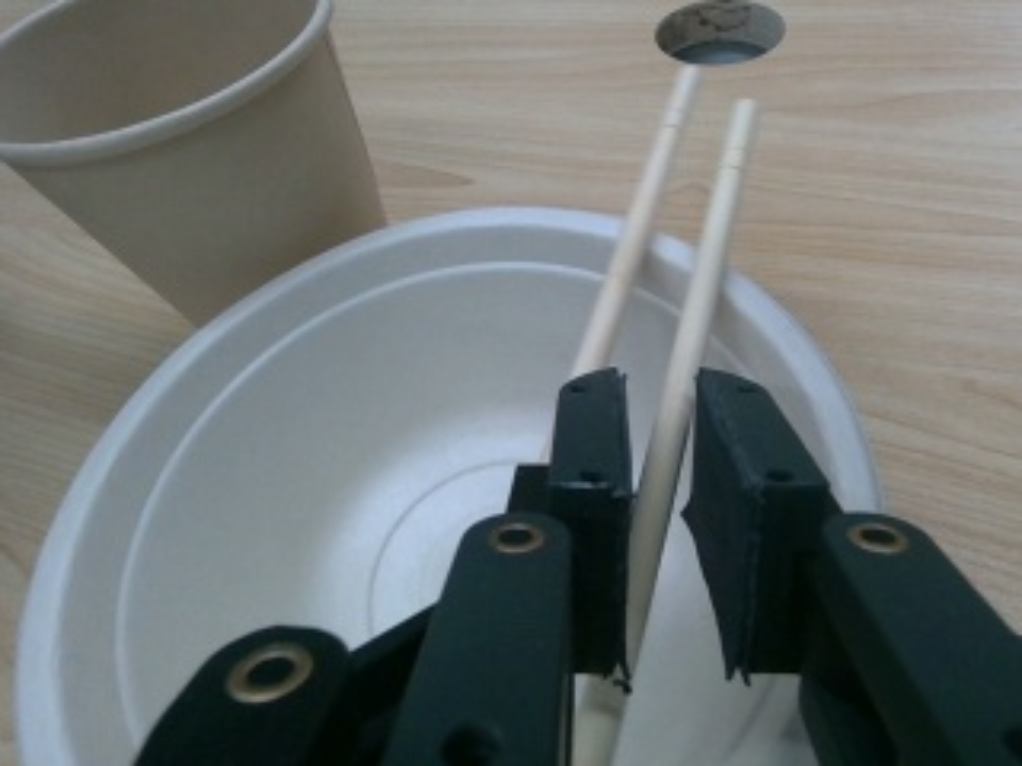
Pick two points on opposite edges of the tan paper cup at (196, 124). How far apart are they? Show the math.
Real size ≈ 6.0 cm
Endpoints: (55, 203), (334, 48)
Apparent size = √((334 - 55)² + (203 - 48)²) = 319 px
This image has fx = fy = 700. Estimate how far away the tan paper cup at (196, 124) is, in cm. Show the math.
Depth = focal length × real size / apparent size = 700 × 6.0 / 319 = 13.2 cm
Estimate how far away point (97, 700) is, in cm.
11.1
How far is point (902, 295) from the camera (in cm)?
18.5
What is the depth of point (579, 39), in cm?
28.2
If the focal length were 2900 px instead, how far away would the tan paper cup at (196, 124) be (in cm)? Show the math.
Depth = focal length × real size / apparent size = 2900 × 6.0 / 319 = 54.5 cm
